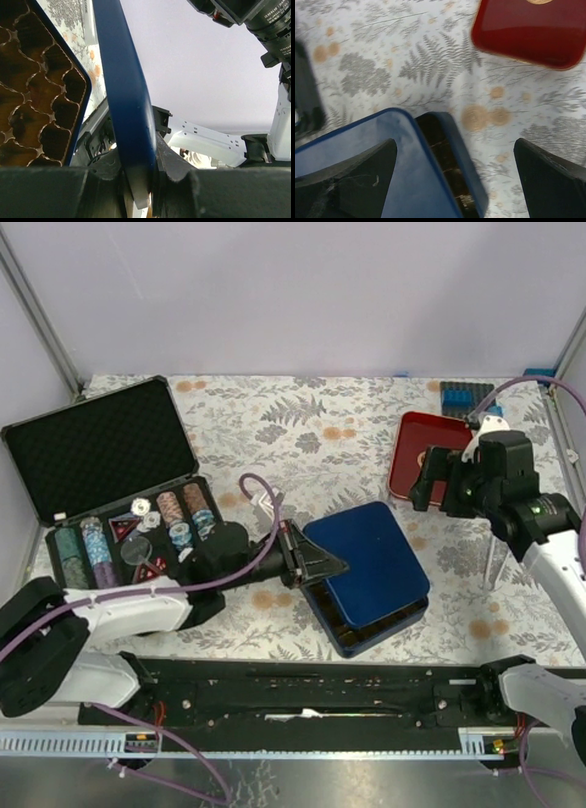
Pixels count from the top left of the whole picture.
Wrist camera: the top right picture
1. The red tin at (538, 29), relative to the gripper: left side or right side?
right
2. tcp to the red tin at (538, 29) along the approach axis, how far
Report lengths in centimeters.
about 21.9 cm
